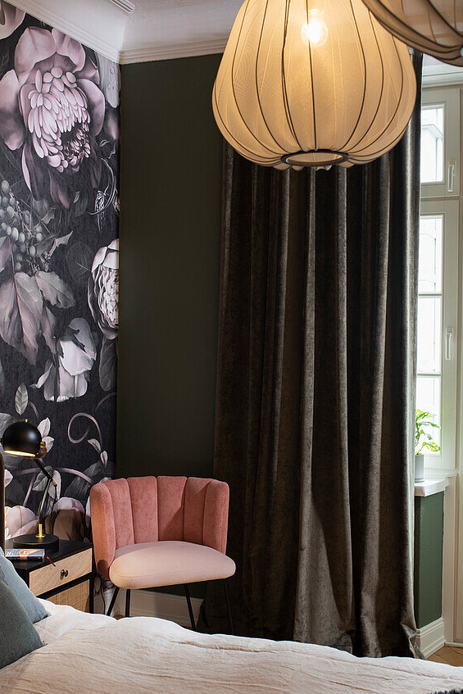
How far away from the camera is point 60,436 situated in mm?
3582

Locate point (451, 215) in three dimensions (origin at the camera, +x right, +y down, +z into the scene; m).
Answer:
(1.03, -0.62, 3.58)

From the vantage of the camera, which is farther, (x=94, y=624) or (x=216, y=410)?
(x=216, y=410)

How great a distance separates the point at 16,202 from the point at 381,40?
2.02 m

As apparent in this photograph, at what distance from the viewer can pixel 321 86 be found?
1638 millimetres

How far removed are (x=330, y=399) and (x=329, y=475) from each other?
340mm

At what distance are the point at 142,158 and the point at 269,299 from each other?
1.06 m

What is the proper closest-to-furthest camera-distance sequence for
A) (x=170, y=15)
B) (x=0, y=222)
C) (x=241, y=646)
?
(x=241, y=646) → (x=0, y=222) → (x=170, y=15)

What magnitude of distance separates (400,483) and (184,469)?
1.10 m

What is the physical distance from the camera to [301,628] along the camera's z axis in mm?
3319

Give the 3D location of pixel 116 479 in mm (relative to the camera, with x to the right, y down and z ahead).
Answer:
(-526, 610, 3564)

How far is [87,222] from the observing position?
12.4ft

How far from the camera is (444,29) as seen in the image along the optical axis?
3.46ft

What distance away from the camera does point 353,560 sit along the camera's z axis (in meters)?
3.40

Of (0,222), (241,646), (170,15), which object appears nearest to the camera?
(241,646)

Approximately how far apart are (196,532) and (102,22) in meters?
2.49

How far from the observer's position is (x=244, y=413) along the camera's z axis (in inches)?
144

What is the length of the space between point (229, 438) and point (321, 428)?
46 cm

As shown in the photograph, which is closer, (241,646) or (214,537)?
(241,646)

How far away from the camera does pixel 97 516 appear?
319cm

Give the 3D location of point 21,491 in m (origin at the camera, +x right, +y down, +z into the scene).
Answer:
(-0.89, 0.61, 3.31)

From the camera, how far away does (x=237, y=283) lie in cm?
368

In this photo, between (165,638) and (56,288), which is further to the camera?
(56,288)
